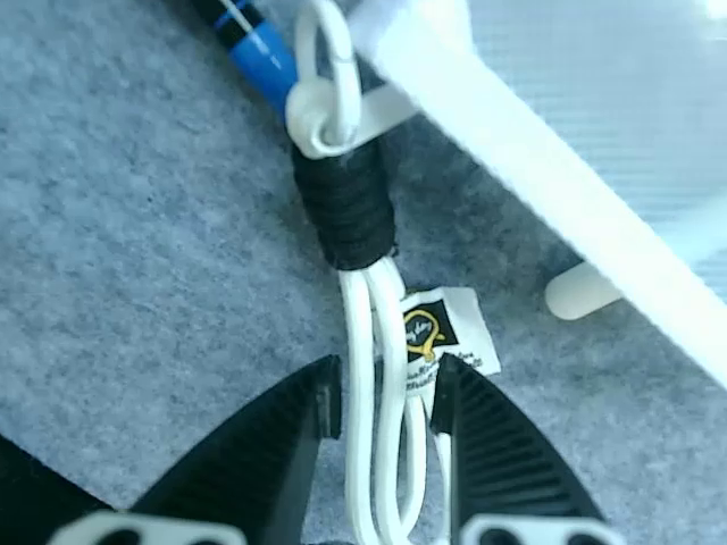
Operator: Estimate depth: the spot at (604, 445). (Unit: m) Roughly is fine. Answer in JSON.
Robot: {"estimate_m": 0.15}
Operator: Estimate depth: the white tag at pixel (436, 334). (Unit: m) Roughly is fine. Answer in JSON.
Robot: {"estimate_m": 0.13}
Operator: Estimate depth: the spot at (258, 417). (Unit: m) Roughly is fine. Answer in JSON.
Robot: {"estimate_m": 0.10}
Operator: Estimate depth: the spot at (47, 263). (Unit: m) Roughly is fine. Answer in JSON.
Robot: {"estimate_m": 0.13}
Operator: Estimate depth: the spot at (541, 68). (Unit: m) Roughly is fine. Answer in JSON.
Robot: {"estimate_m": 0.10}
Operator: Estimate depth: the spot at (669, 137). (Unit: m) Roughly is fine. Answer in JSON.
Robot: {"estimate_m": 0.11}
